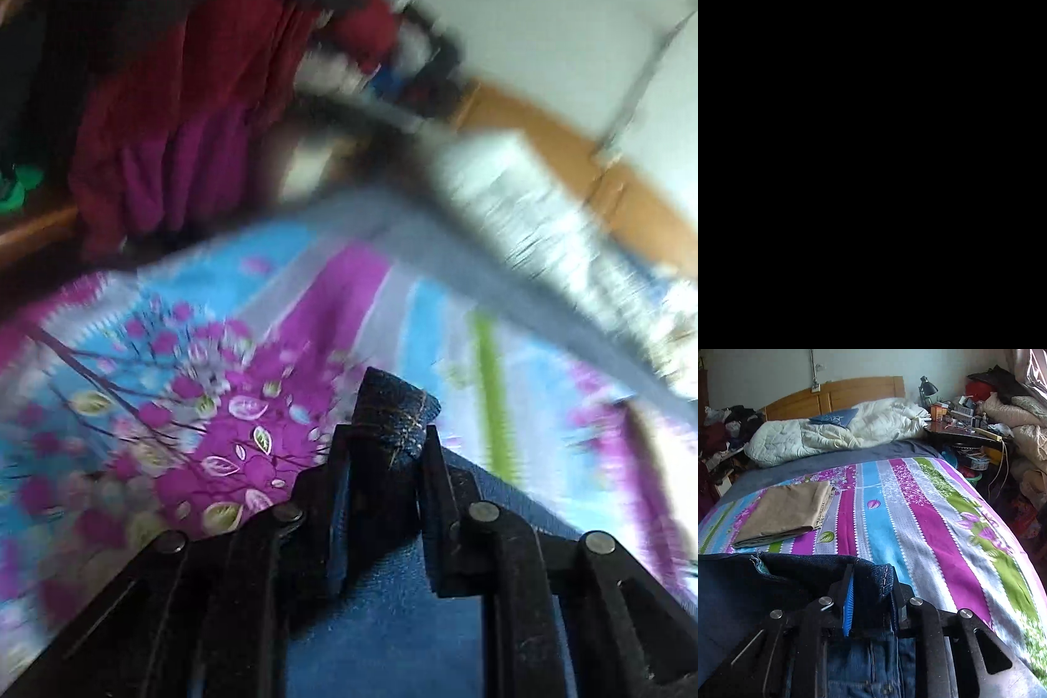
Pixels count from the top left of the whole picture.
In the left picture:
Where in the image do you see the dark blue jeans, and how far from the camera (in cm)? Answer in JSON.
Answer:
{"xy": [393, 413], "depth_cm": 12.3}

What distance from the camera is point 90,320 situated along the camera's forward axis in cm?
23.8

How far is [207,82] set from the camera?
0.502m

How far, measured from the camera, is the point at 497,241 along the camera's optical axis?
34.64 inches

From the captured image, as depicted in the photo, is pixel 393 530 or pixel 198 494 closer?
pixel 393 530

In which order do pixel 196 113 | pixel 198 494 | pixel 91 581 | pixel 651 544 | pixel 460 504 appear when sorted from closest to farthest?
1. pixel 460 504
2. pixel 91 581
3. pixel 198 494
4. pixel 651 544
5. pixel 196 113

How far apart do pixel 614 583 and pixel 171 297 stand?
33.1cm

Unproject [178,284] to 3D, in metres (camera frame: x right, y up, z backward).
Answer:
(-0.153, 0.057, -0.316)

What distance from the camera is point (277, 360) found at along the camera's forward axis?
0.948ft

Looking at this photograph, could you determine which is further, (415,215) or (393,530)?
(415,215)

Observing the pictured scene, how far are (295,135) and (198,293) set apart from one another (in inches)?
26.14

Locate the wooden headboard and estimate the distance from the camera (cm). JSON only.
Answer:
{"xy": [603, 182], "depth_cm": 118.3}

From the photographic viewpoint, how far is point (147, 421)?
0.201 m

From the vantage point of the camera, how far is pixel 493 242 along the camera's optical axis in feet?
2.898

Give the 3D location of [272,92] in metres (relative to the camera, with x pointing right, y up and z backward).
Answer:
(-0.172, 0.544, -0.673)

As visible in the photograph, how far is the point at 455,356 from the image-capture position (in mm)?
390

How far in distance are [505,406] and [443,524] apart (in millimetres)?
307

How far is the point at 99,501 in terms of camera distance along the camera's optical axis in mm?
150

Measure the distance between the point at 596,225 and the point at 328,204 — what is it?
2.875 feet
